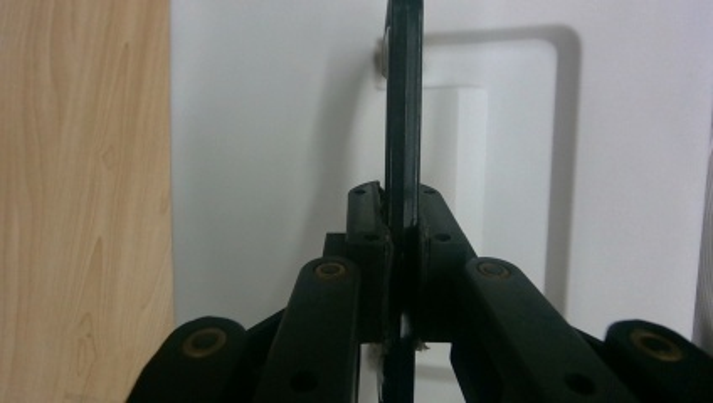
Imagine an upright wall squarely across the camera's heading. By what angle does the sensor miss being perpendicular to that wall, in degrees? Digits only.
4
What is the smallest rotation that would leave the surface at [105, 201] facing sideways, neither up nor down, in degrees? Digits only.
90
